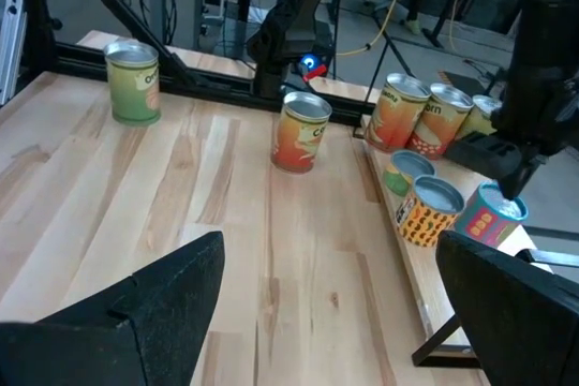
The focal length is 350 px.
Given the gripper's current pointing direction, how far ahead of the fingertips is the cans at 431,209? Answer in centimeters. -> 25.4 cm
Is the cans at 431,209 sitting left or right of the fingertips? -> right
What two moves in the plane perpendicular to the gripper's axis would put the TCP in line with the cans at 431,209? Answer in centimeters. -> 12.6 cm right and 9.7 cm down
